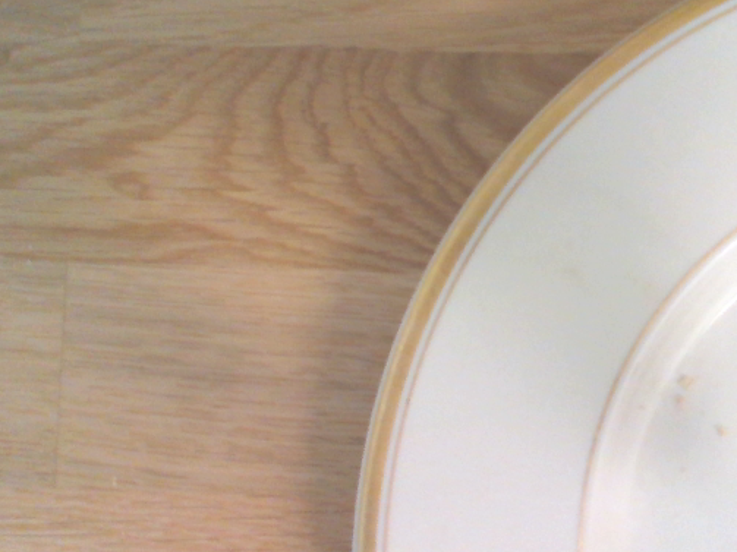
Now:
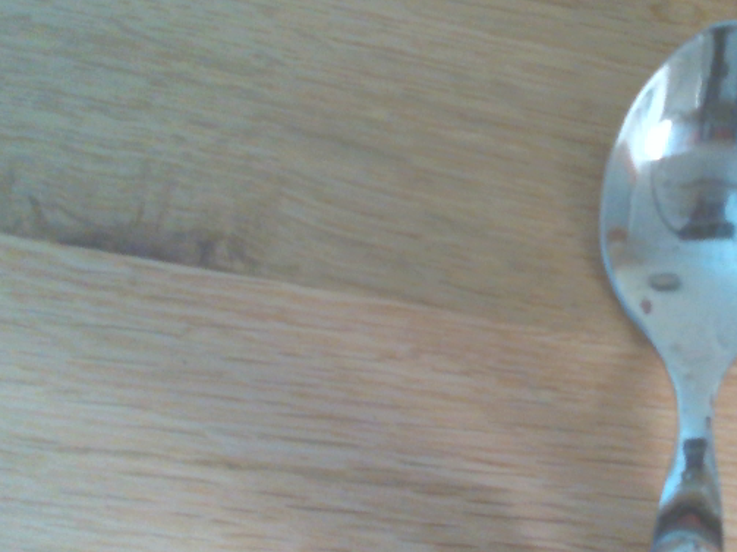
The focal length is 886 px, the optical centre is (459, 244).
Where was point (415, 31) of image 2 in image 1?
out of view
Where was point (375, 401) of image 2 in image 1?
out of view
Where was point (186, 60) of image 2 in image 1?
out of view
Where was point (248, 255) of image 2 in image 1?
out of view
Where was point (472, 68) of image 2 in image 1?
out of view
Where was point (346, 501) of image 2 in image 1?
out of view
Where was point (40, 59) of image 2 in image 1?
out of view
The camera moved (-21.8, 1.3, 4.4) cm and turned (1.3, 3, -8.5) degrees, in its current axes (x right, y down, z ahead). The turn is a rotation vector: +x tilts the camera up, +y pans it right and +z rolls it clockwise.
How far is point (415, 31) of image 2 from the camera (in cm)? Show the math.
In image 1: out of view, so can't triangulate
Depth ≈ 15.4 cm
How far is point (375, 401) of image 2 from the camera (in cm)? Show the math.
In image 1: out of view, so can't triangulate
Depth ≈ 15.0 cm
